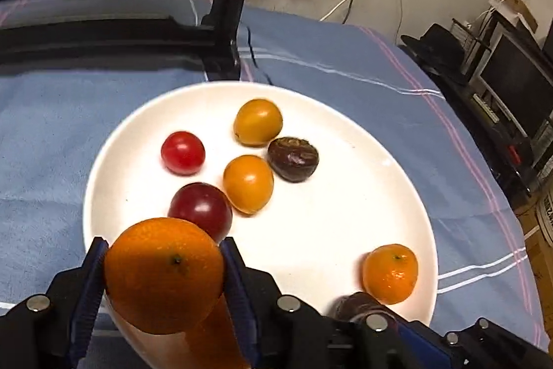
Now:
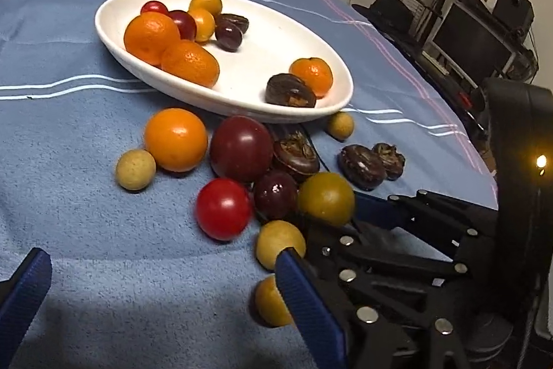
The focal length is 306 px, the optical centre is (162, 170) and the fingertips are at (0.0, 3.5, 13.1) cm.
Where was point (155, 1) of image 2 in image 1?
[183, 133]
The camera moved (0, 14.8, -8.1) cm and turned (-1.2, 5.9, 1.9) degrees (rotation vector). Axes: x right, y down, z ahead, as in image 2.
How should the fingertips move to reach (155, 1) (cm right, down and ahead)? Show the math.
In image 1: (183, 133)
Lens distortion: too large to triangulate
Estimated depth: about 28.7 cm
Right of the camera: about -0.8 cm
Down from the camera: about -17.8 cm
From the fingertips = (right, down, depth) - fingertips = (-0.8, -17.8, 28.7) - (0.0, 3.5, 13.1) = (-0.8, -21.3, 15.6) cm
Would closing now pinch that exact spot? no
